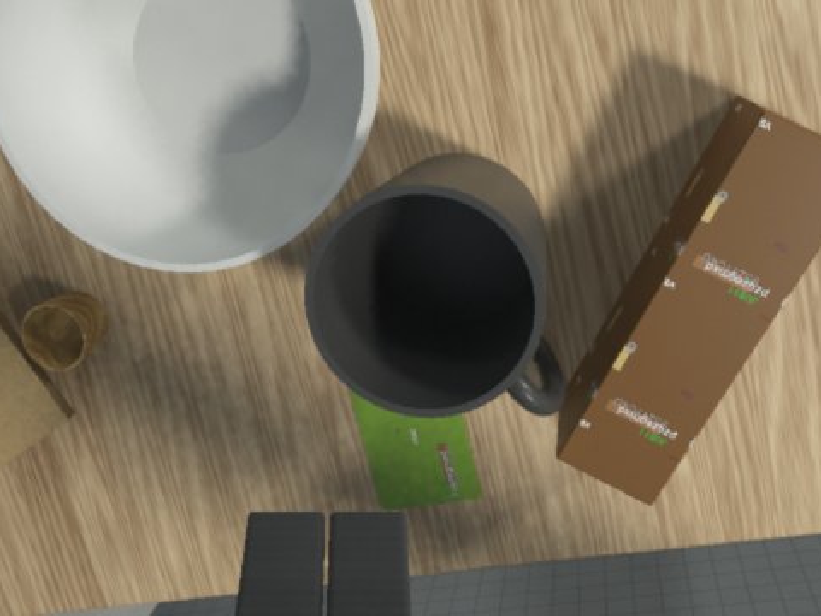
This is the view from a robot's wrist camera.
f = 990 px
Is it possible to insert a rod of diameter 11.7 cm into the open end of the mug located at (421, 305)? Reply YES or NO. NO
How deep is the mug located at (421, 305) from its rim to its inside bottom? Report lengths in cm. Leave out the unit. 10.3
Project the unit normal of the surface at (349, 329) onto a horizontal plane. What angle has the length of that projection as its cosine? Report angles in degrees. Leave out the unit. 2
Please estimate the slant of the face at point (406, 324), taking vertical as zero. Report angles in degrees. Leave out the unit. 2
